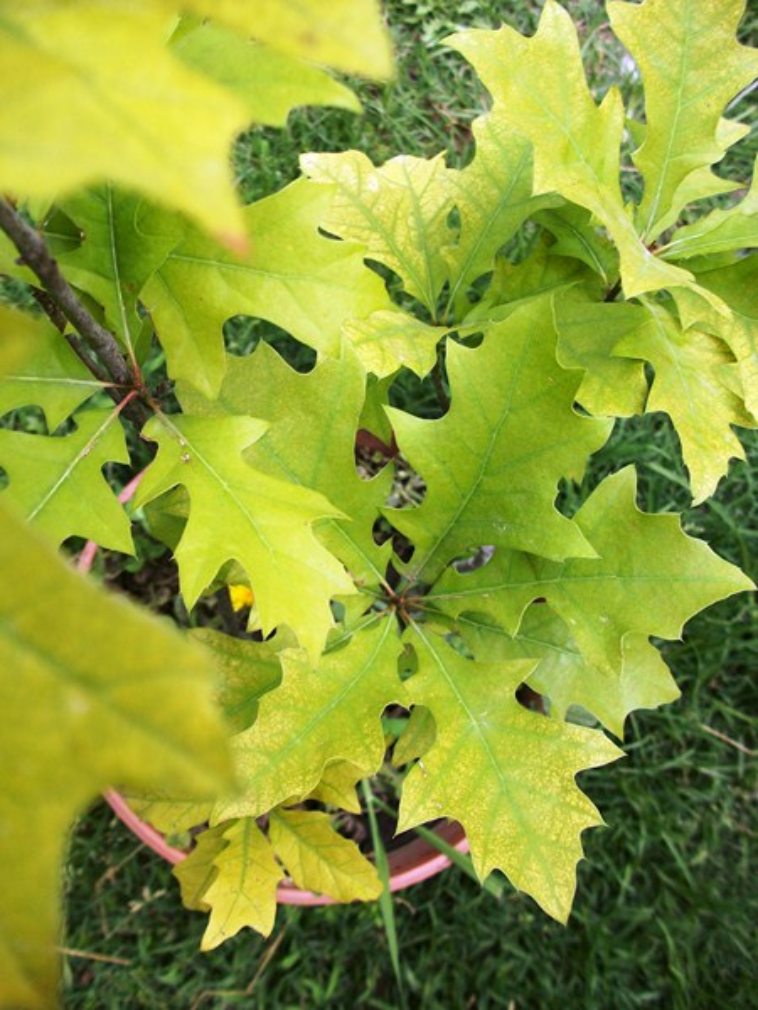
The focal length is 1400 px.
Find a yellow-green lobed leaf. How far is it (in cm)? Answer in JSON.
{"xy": [502, 771], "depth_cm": 59.4}
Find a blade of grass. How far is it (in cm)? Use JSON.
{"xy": [386, 893], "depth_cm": 74.4}
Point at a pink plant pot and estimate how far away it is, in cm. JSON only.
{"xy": [400, 861], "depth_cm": 81.0}
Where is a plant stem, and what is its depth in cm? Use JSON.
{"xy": [440, 382], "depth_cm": 74.3}
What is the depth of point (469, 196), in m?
0.64
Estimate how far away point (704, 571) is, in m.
0.60
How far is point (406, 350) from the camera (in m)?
0.61
